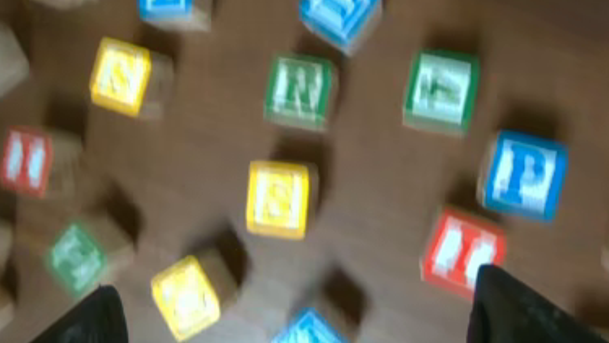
If the yellow block at pixel 182,291 and the green-faced cube at pixel 445,72 traded places in a tray, with the yellow block at pixel 182,291 moving to where the green-faced cube at pixel 445,72 is, which way in the image would the yellow block at pixel 182,291 move, right or left?
Answer: right
For an arm entering from the right edge of the camera's view, which of the blue-framed block at pixel 522,189 or the yellow block at pixel 182,291 is first in line?
Answer: the blue-framed block
Sweeping sideways from the photo's centre, which direction gets you to the blue-framed block at pixel 522,189 before you hit the edge, left or right?
Answer: right
If the robot was trying to centre the green-faced cube at pixel 445,72, did its aim overshoot to the left?
Answer: yes
A caption banner slides in from one edge of the photo. From which edge, bottom or top, must it come to cover the yellow block at pixel 182,291 before the green-faced cube at pixel 445,72?
Answer: bottom
